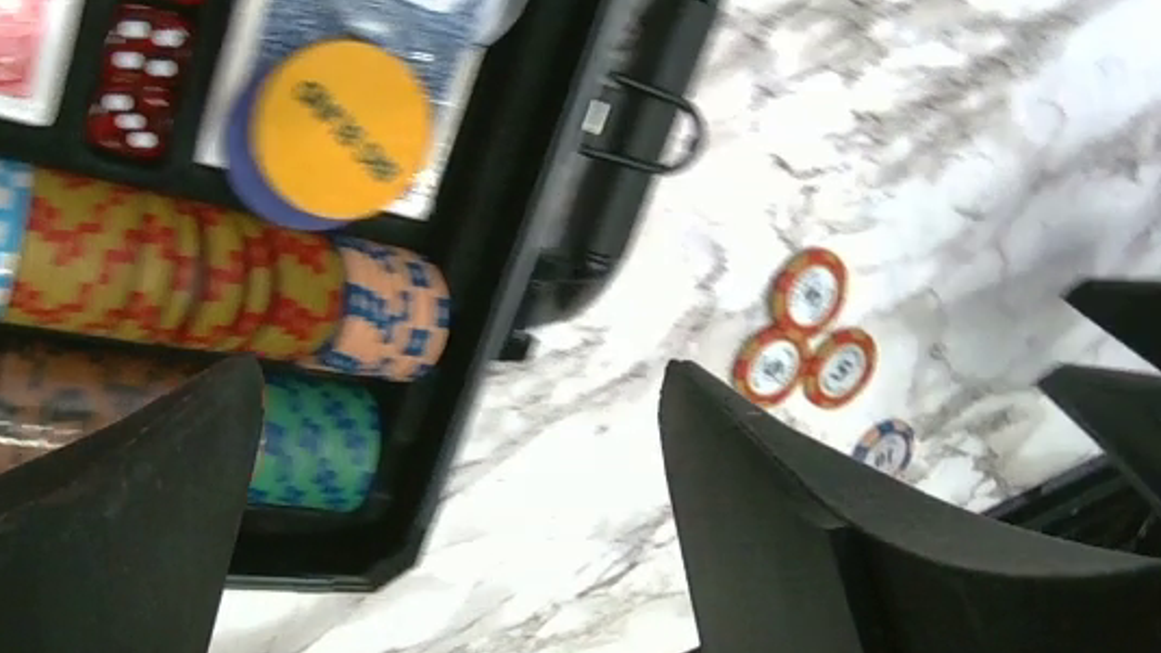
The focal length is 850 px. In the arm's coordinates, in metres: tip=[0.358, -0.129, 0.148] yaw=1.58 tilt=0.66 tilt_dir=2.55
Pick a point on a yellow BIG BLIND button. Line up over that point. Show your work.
Yellow BIG BLIND button: pixel (343, 118)
Where the gripper would land: (328, 230)
Error right in the image ≈ 0.005 m
Error up in the image ≈ 0.031 m
Image right, in the arm's axes = (cos(yaw), sin(yaw)) = (cos(1.58), sin(1.58)) = (-0.009, 1.000)
Image up, in the arm's axes = (-sin(yaw), cos(yaw)) = (-1.000, -0.009)
Move = error right * image right + error up * image up = 0.005 * (-0.009, 1.000) + 0.031 * (-1.000, -0.009) = (-0.031, 0.005) m
New position = tip + move = (0.358, -0.129) + (-0.031, 0.005) = (0.327, -0.124) m
Length of the move = sqrt((-0.031)^2 + 0.005^2) = 0.031 m
Lined up before the move (within 0.02 m)? 0.031 >= 0.02, so no
